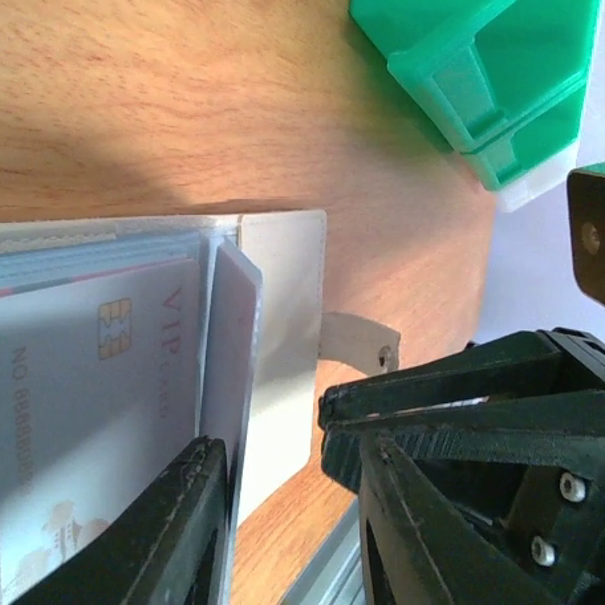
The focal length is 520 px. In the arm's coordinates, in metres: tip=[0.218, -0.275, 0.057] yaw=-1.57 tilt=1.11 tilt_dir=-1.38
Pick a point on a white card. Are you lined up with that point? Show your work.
White card: pixel (89, 406)
Going straight down, the gripper lands at: (144, 417)
Offset right in the picture: about -0.013 m
Offset up in the picture: about 0.009 m
Picture right, in the arm's axes = (cos(yaw), sin(yaw)) = (cos(-1.57), sin(-1.57)) = (0.001, -1.000)
Picture up, in the arm's axes = (-sin(yaw), cos(yaw)) = (1.000, 0.001)
Move = offset right * picture right + offset up * picture up = -0.013 * (0.001, -1.000) + 0.009 * (1.000, 0.001) = (0.009, 0.013) m
New position = tip + move = (0.218, -0.275) + (0.009, 0.013) = (0.227, -0.262) m
Distance to move = sqrt(0.009^2 + 0.013^2) = 0.016 m
Lined up (within 0.02 m)? 0.016 < 0.02, so yes
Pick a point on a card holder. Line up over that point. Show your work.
Card holder: pixel (284, 280)
Going straight down, the gripper lands at: (144, 417)
Offset right in the picture: about 0.073 m
Offset up in the picture: about 0.012 m
Picture right, in the arm's axes = (cos(yaw), sin(yaw)) = (cos(-1.57), sin(-1.57)) = (0.001, -1.000)
Picture up, in the arm's axes = (-sin(yaw), cos(yaw)) = (1.000, 0.001)
Move = offset right * picture right + offset up * picture up = 0.073 * (0.001, -1.000) + 0.012 * (1.000, 0.001) = (0.012, -0.073) m
New position = tip + move = (0.218, -0.275) + (0.012, -0.073) = (0.230, -0.348) m
Distance to move = sqrt(0.012^2 + (-0.073)^2) = 0.074 m
Already lined up (within 0.02 m)? 0.074 >= 0.02, so no
